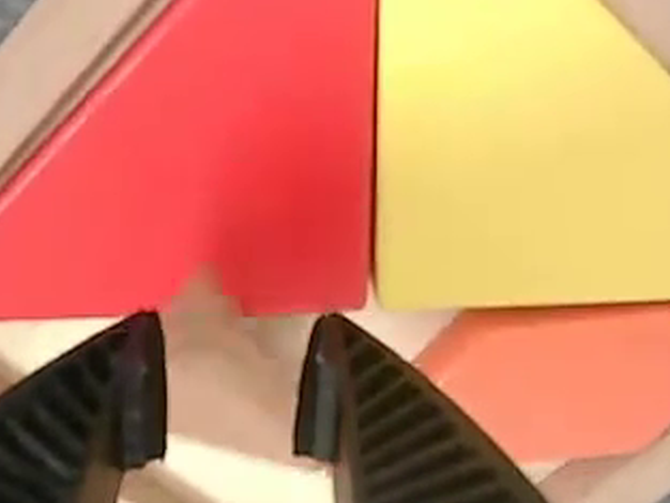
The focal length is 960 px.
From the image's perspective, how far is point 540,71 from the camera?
0.124 m

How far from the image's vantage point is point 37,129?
0.124 meters

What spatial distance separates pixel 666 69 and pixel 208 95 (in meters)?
0.058

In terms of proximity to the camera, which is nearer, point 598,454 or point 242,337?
point 242,337

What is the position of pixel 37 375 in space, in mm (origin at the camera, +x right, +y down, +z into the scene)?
(-32, 14, 103)

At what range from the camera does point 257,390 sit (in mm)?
144

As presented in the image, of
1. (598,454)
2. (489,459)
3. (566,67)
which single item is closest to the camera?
(489,459)

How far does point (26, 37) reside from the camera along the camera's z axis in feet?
0.391

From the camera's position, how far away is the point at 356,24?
12.0 cm

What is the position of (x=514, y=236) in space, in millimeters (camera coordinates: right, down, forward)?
(24, -2, 135)

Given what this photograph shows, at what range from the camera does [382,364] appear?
11.4 centimetres

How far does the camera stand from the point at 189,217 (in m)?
0.131

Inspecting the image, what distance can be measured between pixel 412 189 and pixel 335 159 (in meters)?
0.011

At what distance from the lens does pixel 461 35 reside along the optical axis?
121mm

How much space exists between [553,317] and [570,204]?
19 mm

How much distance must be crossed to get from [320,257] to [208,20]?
3.7 centimetres

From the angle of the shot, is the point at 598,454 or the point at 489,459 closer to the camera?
the point at 489,459

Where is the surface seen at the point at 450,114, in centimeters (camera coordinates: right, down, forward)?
(1.5, -1.8, 12.6)

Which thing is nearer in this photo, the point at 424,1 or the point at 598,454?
the point at 424,1

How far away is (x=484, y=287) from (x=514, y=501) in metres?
0.048

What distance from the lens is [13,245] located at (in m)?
0.131

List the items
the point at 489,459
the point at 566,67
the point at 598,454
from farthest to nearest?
the point at 598,454 > the point at 566,67 > the point at 489,459

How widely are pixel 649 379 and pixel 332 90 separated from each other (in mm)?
66
